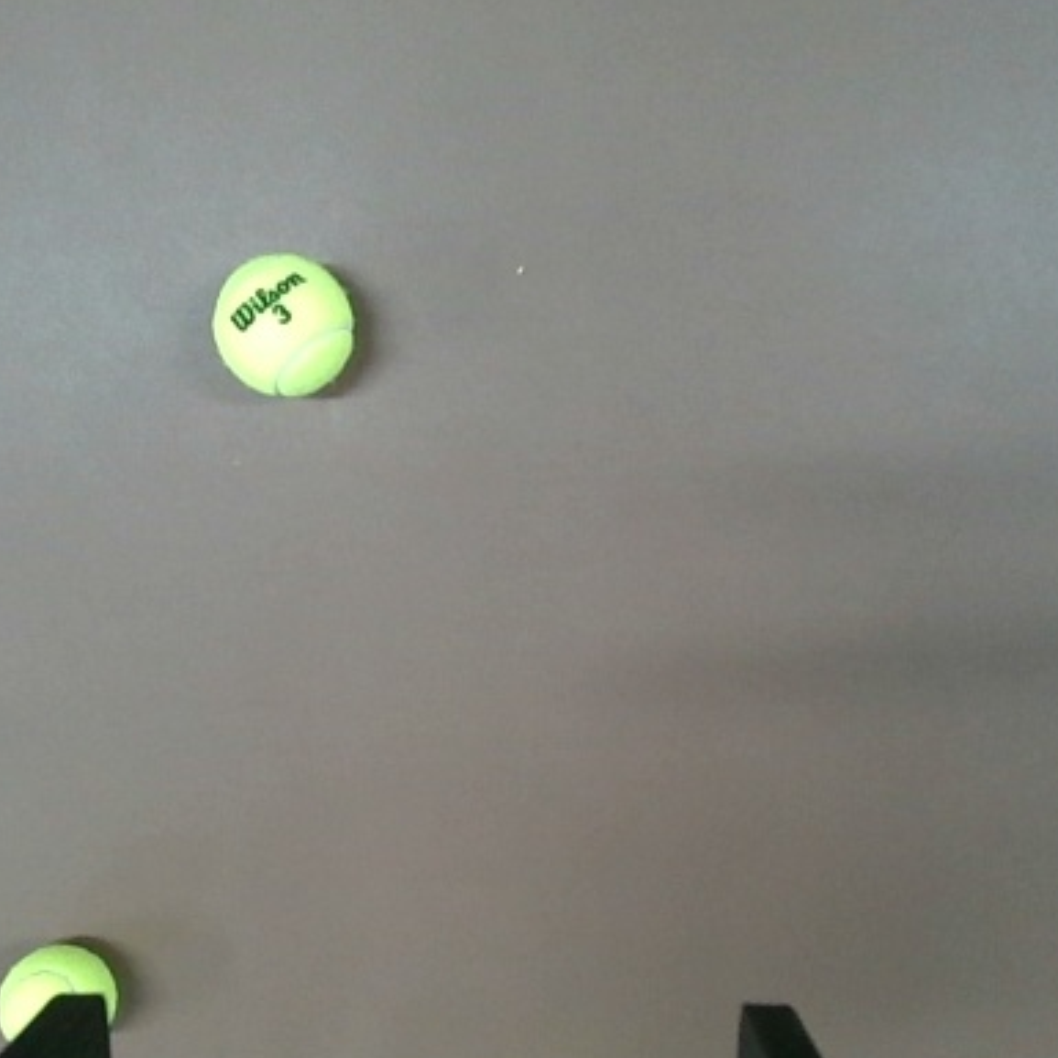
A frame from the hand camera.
- From this vantage point, how far off is the tennis ball @ (284,320)?
- 19.9 inches
- I'm curious how wide the tennis ball @ (284,320) is.
- 2.6 inches
